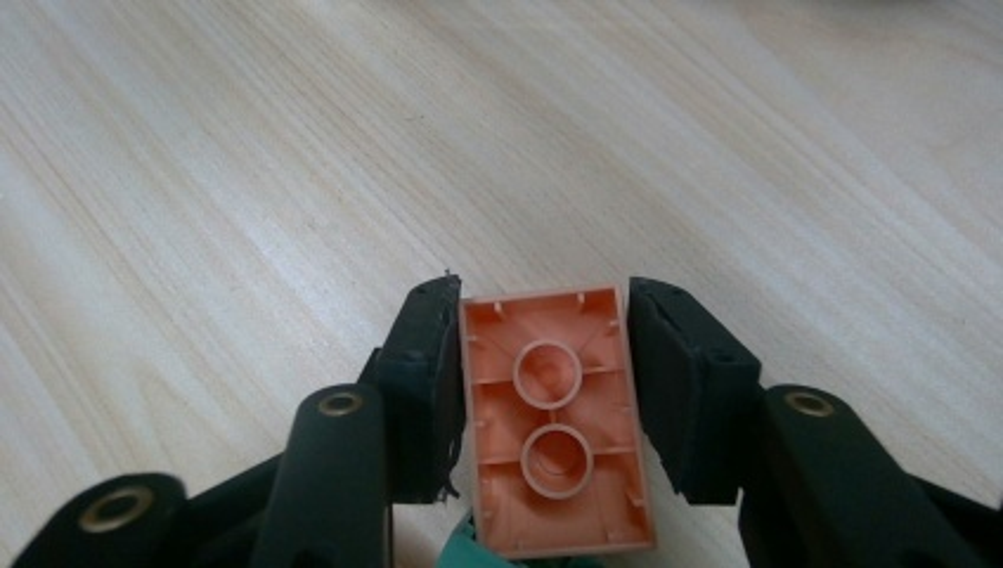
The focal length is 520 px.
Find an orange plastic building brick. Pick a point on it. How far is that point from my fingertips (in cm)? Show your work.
Where the fingertips would meet: pixel (541, 313), depth ≈ 11.2 cm
Orange plastic building brick: pixel (561, 505), depth ≈ 7.9 cm
Forward = object depth - fingertip depth = 7.9 - 11.2 = -3.3 cm
Right of the fingertips ≈ 0.1 cm
Down from the fingertips ≈ 2.8 cm
Straight-line distance = sqrt(forward^2 + right^2 + down^2) = sqrt((-3.3)^2 + 0.1^2 + 2.8^2) = 4.3 cm
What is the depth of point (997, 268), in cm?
11.5
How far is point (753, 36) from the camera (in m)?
0.131
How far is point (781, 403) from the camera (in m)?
0.067
